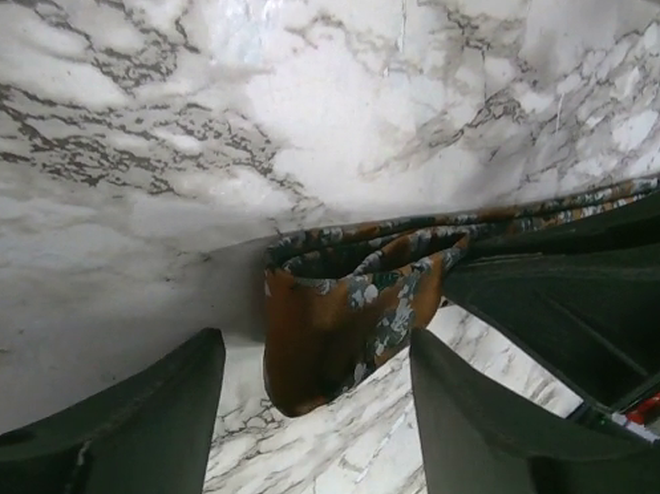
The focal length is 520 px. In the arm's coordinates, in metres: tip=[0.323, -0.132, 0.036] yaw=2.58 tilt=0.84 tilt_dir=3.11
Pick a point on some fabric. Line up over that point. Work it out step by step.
Fabric: pixel (349, 288)
Going straight down, the gripper lands at: (315, 339)
Gap right in the picture: about 0.013 m
Gap up in the picture: about 0.013 m
Picture right, in the arm's axes = (cos(yaw), sin(yaw)) = (cos(2.58), sin(2.58)) = (-0.846, 0.533)
Picture up, in the arm's axes = (-sin(yaw), cos(yaw)) = (-0.533, -0.846)
Move = gap right * picture right + gap up * picture up = 0.013 * (-0.846, 0.533) + 0.013 * (-0.533, -0.846) = (-0.018, -0.004) m
Target = tip + move = (0.323, -0.132) + (-0.018, -0.004) = (0.305, -0.136) m
Distance to move = sqrt((-0.018)^2 + (-0.004)^2) = 0.018 m
Lined up before moving (within 0.02 m)? 0.018 < 0.02, so yes
